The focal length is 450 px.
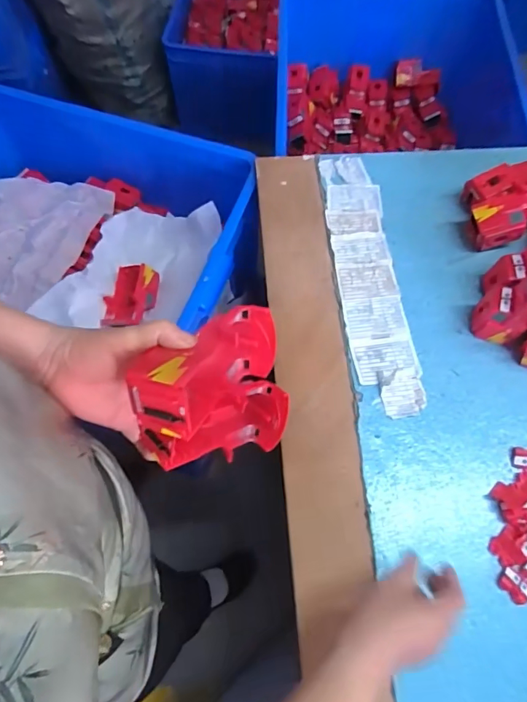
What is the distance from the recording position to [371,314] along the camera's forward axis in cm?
64.0

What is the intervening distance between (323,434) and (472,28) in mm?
1078

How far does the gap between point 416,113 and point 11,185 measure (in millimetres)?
959

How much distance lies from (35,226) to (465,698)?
3.198ft

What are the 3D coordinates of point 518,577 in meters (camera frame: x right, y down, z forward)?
(0.290, 0.258, 0.490)

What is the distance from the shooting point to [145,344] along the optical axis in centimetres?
35.6

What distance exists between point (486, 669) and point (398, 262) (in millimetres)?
522

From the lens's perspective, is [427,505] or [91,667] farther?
[427,505]

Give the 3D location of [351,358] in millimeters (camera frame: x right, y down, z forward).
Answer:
(121, 11, 608)

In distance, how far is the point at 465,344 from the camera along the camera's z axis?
0.62 metres

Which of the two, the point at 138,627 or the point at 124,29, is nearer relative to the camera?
the point at 138,627

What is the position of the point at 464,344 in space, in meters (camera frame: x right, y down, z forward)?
(0.284, -0.009, 0.620)

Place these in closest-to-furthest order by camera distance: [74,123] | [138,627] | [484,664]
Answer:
[138,627] → [484,664] → [74,123]

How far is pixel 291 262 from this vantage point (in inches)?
26.26

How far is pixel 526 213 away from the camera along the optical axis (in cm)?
64.3

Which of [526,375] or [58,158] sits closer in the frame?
[526,375]

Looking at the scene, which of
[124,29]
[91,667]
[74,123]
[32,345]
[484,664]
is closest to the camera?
[91,667]

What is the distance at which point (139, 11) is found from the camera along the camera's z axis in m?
1.40

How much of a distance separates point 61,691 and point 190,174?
0.82 meters

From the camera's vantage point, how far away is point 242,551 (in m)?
1.09

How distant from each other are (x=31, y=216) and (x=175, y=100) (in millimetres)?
961

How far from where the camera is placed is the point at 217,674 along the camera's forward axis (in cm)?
98.4

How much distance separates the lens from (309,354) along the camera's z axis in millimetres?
601
